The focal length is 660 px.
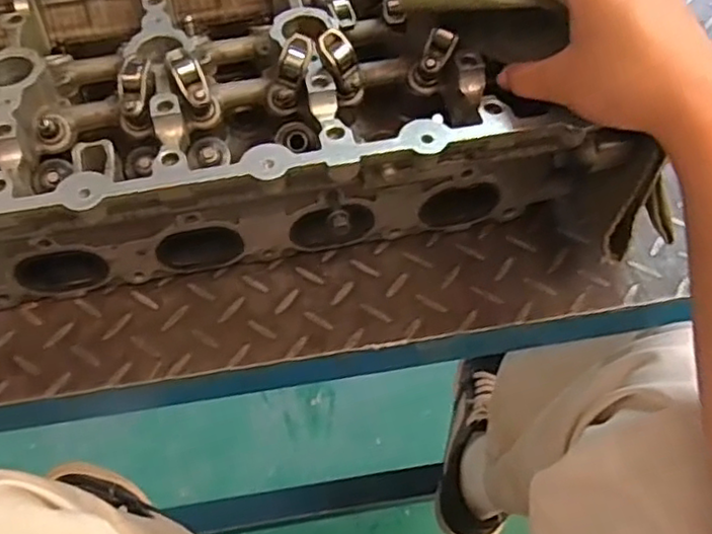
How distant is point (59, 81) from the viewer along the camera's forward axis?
419mm

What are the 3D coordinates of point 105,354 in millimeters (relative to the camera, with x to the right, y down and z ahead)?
(-169, 59, 432)

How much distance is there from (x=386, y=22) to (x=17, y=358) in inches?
13.19

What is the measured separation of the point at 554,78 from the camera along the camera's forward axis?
348mm

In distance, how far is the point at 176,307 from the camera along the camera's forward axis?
1.488 ft

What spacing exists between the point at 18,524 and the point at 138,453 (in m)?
0.76

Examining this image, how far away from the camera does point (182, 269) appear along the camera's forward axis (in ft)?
1.49

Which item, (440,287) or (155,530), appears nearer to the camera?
(440,287)

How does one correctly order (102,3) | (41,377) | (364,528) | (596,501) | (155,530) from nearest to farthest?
(596,501) → (41,377) → (102,3) → (155,530) → (364,528)

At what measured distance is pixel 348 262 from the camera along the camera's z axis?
48.0cm

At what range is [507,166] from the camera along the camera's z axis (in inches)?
18.31

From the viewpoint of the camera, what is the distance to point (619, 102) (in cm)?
31.6

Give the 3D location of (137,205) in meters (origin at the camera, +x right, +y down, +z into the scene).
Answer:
(-0.120, -0.034, 0.352)

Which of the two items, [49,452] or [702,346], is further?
[49,452]

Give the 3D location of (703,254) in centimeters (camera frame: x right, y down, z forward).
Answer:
(15.9, -0.5, 31.1)

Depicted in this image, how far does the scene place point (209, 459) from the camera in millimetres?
1086

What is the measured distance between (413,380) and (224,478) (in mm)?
356

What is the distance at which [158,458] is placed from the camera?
1.08 meters

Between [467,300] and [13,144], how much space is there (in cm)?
30.4

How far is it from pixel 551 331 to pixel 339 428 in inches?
27.25

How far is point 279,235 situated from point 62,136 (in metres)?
0.15

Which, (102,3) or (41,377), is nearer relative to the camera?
(41,377)

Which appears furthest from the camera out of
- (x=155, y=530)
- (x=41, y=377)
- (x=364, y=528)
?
(x=364, y=528)
